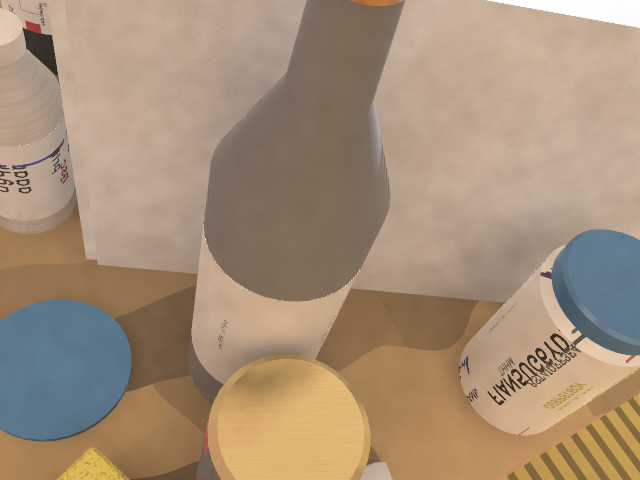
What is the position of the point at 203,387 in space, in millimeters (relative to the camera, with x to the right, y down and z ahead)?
(-69, 88, 395)

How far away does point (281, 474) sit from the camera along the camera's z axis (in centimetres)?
28.2

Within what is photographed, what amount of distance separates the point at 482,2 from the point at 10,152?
267mm

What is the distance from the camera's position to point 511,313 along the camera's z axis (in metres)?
0.382

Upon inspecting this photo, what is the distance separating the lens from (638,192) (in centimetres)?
38.2

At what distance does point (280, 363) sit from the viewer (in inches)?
12.19

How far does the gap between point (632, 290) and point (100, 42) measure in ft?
0.928

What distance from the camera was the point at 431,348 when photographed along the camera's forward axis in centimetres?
45.8

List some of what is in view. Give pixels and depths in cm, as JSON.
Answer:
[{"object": "jar", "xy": [559, 336], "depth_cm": 34.2}]

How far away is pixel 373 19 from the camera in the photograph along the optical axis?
192mm

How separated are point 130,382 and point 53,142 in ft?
0.492

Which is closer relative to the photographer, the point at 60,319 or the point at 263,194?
the point at 263,194

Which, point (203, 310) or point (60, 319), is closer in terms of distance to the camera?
point (203, 310)

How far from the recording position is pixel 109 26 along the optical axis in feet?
0.922

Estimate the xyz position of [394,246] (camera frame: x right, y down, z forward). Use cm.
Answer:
(4.8, 0.4, 42.6)

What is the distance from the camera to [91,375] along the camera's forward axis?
39.5 centimetres

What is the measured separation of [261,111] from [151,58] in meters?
0.085

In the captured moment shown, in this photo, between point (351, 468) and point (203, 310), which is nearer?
point (351, 468)
